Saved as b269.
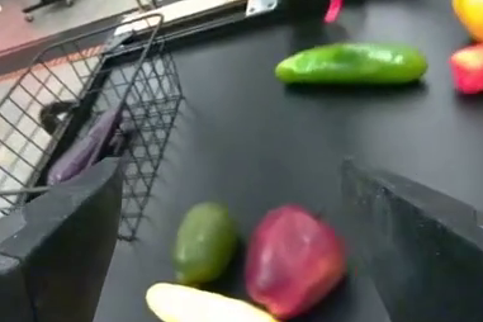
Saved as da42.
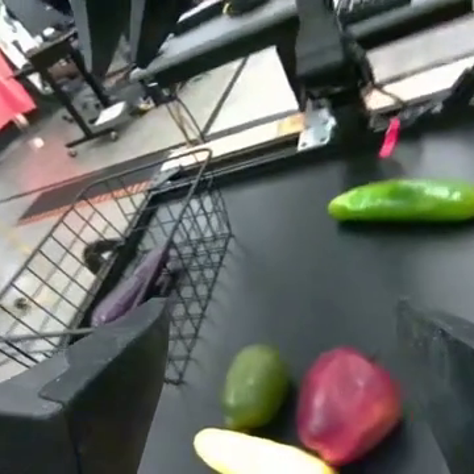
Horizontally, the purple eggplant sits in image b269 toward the left.
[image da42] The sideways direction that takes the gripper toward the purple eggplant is left.
